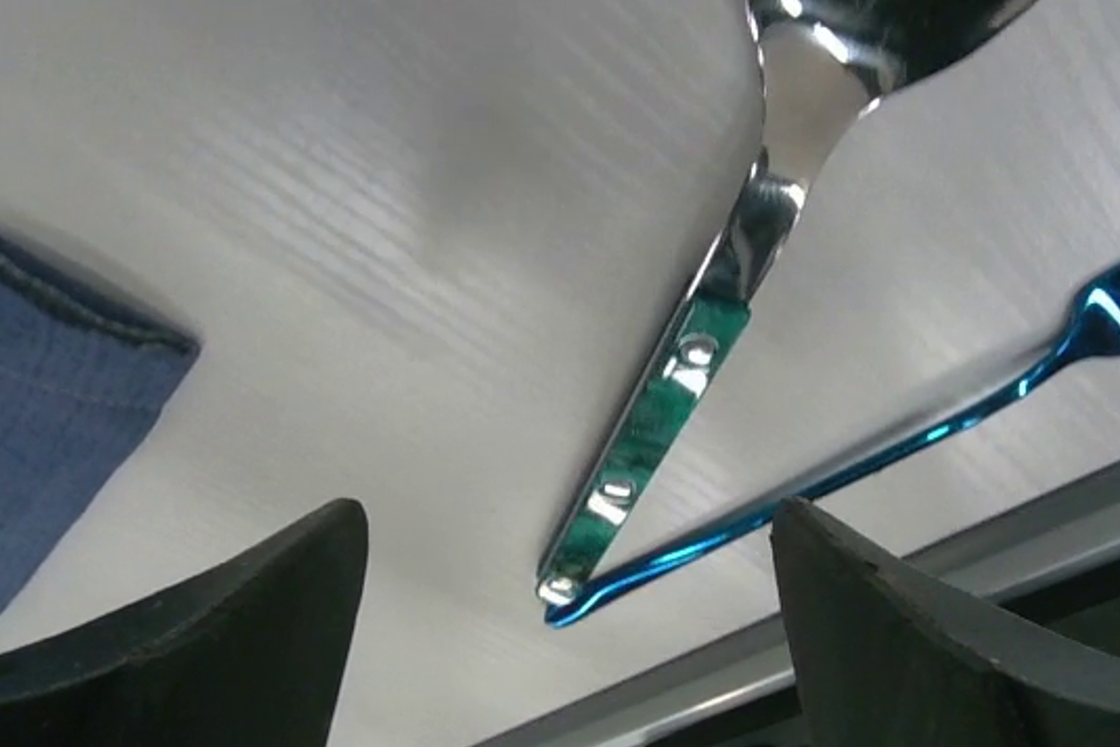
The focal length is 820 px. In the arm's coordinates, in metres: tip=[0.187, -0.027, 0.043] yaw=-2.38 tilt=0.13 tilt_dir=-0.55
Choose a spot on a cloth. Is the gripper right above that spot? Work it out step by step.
Cloth: at (47, 379)
Where the gripper would land: (576, 372)
Error right in the image ≈ -0.110 m
Error up in the image ≈ 0.004 m
Image right, in the arm's axes = (cos(yaw), sin(yaw)) = (cos(-2.38), sin(-2.38)) = (-0.724, -0.690)
Image up, in the arm's axes = (-sin(yaw), cos(yaw)) = (0.690, -0.724)
Move = error right * image right + error up * image up = -0.110 * (-0.724, -0.690) + 0.004 * (0.690, -0.724) = (0.082, 0.073) m
New position = tip + move = (0.187, -0.027) + (0.082, 0.073) = (0.269, 0.046) m
Distance to move = sqrt(0.082^2 + 0.073^2) = 0.110 m
Lined up (within 0.02 m)? 0.110 >= 0.02, so no
